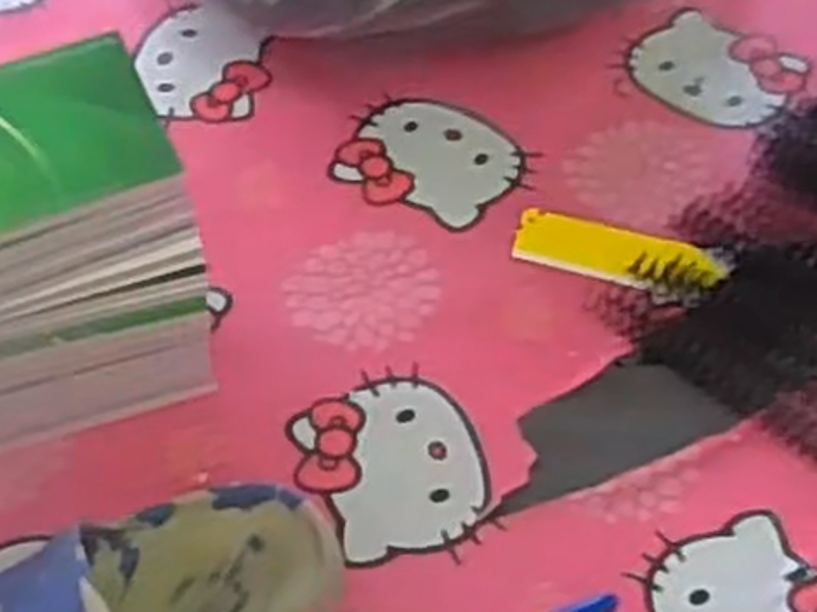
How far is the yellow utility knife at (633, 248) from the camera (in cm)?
56.3
